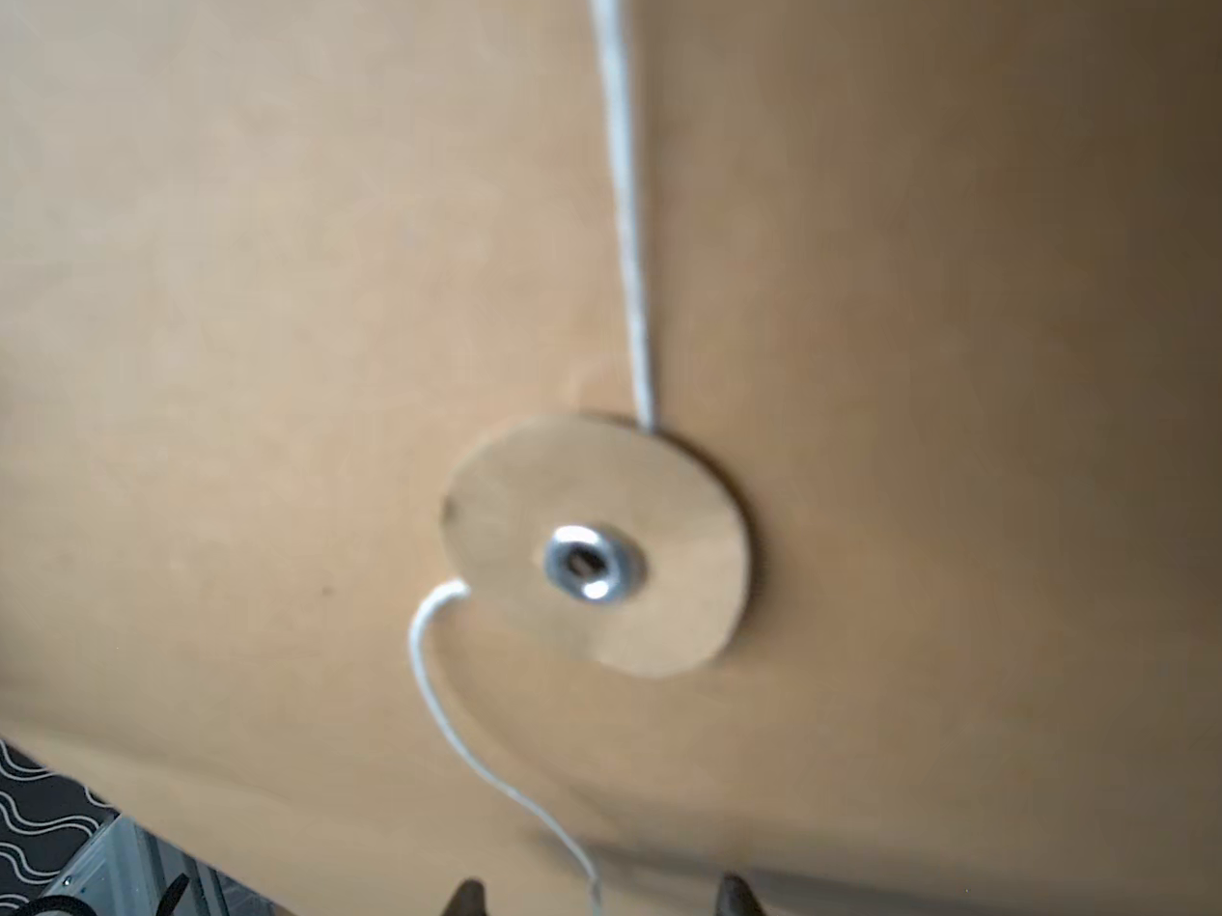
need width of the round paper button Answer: 1.1 in
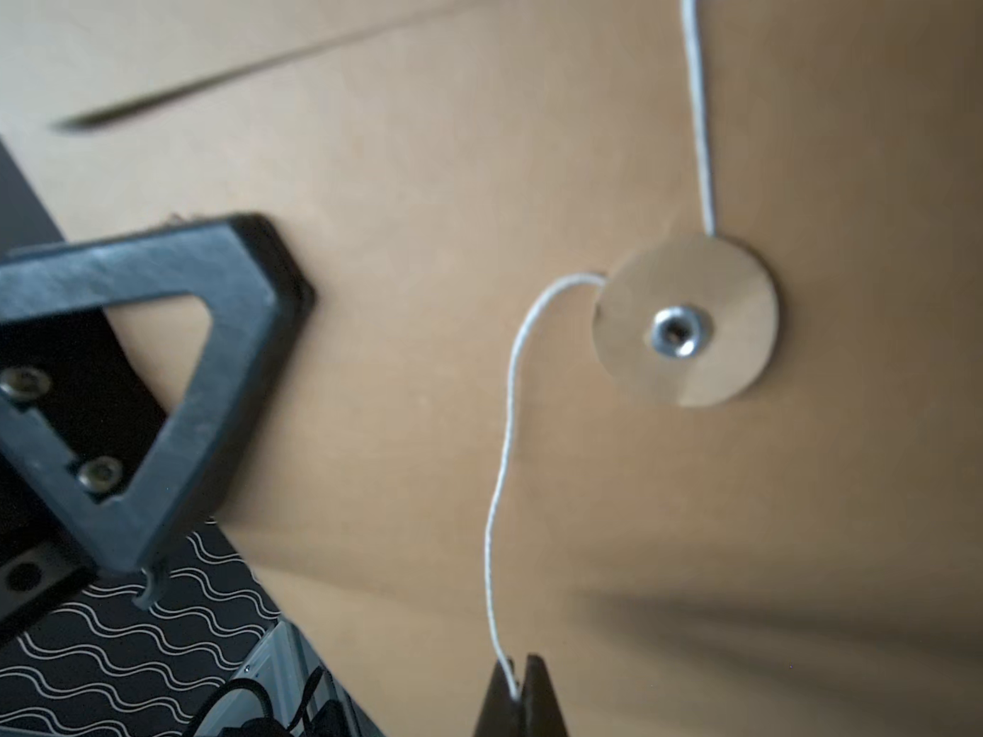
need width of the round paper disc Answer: 0.9 in
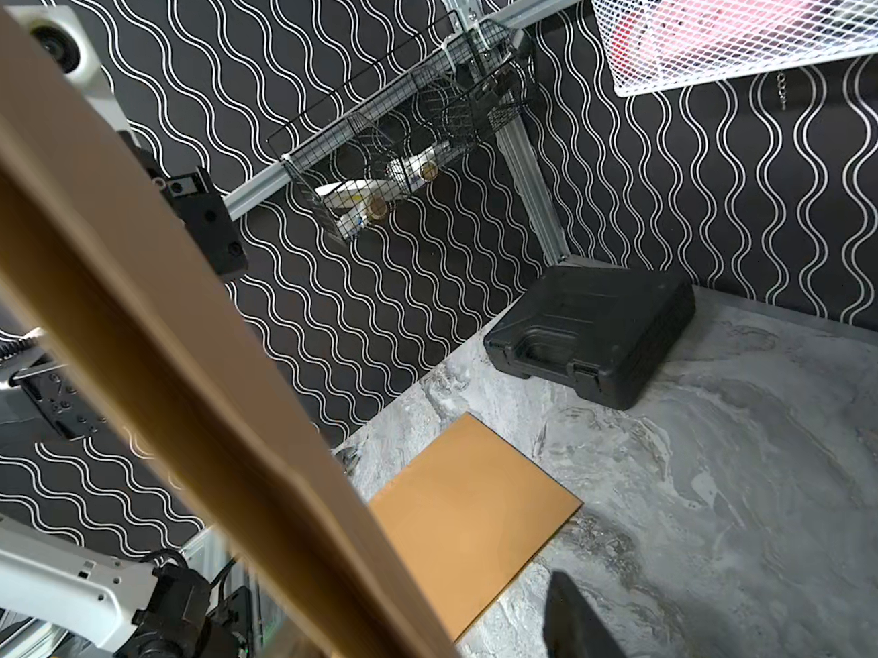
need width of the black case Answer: 9.1 in
